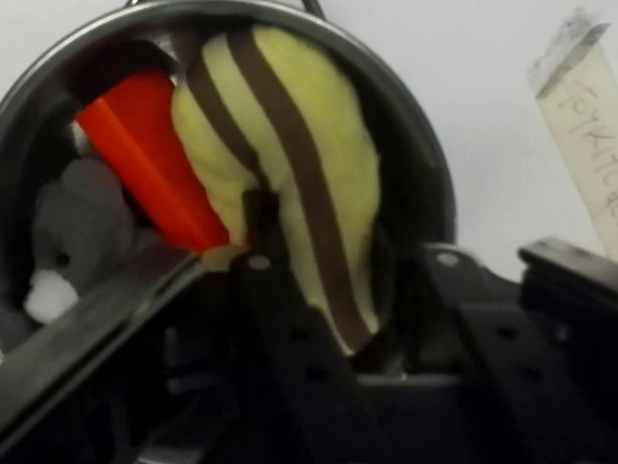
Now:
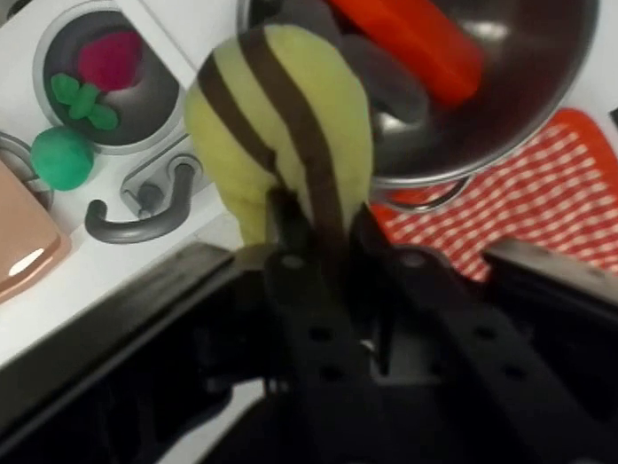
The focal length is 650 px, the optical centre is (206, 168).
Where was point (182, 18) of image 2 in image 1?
out of view
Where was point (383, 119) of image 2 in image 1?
hidden
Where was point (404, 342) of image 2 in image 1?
on the gripper
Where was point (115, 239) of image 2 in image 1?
out of view
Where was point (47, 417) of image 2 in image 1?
on the gripper
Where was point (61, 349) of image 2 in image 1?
on the gripper
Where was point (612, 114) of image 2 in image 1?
hidden
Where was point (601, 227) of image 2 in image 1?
out of view
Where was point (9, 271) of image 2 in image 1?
out of view
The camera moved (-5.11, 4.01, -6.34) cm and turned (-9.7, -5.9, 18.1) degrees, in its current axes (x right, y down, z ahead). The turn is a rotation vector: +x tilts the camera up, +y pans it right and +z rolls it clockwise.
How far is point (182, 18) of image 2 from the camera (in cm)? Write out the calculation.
Same point in image 1: out of view, so can't triangulate
Estimated depth ≈ 28.2 cm
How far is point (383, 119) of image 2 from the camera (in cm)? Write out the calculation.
Same point in image 1: hidden, so can't triangulate
Estimated depth ≈ 25.7 cm
